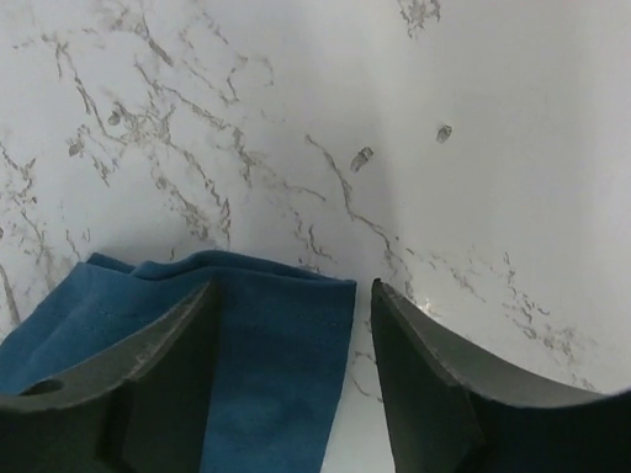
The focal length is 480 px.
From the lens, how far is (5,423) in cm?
4.3

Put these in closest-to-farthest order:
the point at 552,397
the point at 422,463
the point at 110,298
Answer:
1. the point at 552,397
2. the point at 422,463
3. the point at 110,298

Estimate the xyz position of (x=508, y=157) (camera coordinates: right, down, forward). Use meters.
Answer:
(0.060, -0.025, 0.151)

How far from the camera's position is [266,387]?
151 mm

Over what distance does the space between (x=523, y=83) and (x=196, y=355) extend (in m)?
0.125

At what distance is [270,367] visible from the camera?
15.0cm

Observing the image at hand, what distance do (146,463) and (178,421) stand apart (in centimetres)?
1.9

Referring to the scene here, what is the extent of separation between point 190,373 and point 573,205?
0.124 meters

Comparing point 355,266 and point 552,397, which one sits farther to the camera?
point 355,266

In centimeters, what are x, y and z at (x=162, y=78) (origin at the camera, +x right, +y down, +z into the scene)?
(-4.9, -5.1, 15.2)

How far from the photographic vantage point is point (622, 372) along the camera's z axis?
154 mm

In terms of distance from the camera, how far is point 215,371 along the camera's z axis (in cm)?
13.7

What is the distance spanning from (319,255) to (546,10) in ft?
0.339

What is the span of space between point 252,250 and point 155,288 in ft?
0.104

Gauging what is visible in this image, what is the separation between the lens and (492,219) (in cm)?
15.2

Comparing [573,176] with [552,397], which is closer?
[552,397]

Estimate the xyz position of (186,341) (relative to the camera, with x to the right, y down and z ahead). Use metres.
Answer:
(-0.028, 0.023, 0.104)

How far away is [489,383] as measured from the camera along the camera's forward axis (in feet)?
0.246

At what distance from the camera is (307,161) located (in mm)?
152

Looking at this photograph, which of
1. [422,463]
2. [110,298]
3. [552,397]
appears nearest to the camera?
[552,397]

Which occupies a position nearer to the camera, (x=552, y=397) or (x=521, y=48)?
(x=552, y=397)

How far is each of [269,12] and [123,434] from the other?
0.424ft

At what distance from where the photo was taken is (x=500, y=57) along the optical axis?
14.9 cm
